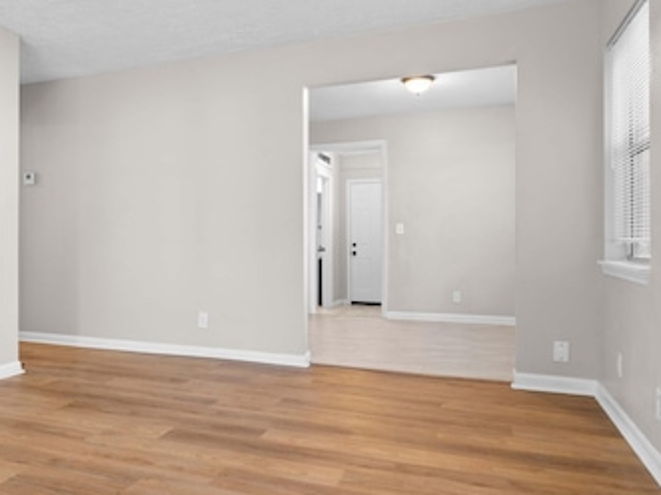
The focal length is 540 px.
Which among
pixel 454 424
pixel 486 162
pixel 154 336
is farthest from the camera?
pixel 486 162

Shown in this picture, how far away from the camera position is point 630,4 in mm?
2885

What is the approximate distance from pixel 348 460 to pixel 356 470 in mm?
106

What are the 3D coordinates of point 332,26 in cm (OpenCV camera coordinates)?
(-2, -154, 384)

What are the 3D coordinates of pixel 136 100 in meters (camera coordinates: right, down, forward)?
(-1.69, -1.27, 4.48)

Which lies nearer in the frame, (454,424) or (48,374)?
(454,424)

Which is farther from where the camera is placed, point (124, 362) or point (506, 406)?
point (124, 362)

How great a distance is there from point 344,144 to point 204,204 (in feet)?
10.6

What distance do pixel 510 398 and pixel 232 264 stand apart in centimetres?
217

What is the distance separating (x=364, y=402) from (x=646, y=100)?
2114 millimetres

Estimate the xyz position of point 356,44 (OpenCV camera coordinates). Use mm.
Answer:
(154, -1477, 4030)

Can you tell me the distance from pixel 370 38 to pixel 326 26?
36 centimetres

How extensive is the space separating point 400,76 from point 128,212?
8.12 ft

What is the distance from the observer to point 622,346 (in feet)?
10.1

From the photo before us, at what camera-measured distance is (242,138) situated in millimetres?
4266

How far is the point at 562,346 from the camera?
3.71 m

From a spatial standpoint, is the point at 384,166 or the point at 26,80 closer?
the point at 26,80

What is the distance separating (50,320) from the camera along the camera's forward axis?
15.5 feet

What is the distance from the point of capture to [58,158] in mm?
4666

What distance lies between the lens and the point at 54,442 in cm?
240

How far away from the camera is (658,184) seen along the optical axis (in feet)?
7.89

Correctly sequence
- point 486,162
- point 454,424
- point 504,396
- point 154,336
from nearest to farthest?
point 454,424
point 504,396
point 154,336
point 486,162

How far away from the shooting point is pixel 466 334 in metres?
5.97
